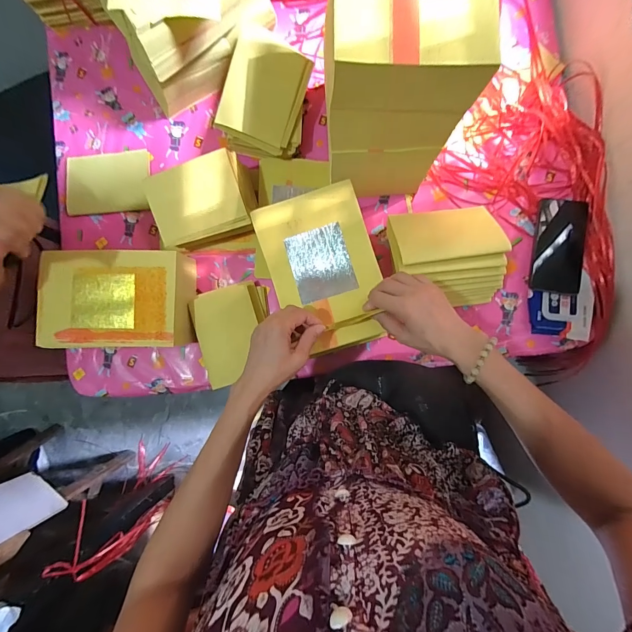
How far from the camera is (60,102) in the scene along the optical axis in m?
0.656

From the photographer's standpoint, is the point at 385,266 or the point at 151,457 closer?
the point at 385,266

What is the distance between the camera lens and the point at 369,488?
0.983 feet

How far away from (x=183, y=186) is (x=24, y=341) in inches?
17.11

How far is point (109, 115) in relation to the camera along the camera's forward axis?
660 millimetres

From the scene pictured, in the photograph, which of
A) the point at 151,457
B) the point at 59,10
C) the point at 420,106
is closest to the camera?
the point at 420,106

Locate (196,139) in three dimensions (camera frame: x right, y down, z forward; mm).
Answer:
(-234, -346, 651)

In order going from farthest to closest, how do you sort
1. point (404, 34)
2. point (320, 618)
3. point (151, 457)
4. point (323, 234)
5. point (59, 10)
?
point (151, 457) > point (59, 10) > point (323, 234) > point (404, 34) > point (320, 618)

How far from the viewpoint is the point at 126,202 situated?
65.7cm

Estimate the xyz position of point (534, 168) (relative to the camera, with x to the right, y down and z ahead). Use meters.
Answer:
(0.398, -0.268, 0.606)

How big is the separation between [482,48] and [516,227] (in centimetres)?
35.8

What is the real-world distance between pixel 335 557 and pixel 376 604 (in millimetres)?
36

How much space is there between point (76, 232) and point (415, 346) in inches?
26.11

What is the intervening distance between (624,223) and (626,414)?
327 millimetres

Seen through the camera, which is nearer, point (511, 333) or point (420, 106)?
point (420, 106)

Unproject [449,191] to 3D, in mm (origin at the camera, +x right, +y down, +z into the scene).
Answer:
(245, -228, 609)

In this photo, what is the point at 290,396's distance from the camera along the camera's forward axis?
2.033 ft

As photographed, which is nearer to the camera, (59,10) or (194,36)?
(194,36)

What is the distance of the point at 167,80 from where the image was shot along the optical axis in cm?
55.6

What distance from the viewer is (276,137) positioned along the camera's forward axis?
571 mm

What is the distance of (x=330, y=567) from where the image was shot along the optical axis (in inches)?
8.46

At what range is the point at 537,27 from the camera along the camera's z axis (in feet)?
2.016

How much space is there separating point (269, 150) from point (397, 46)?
0.305m
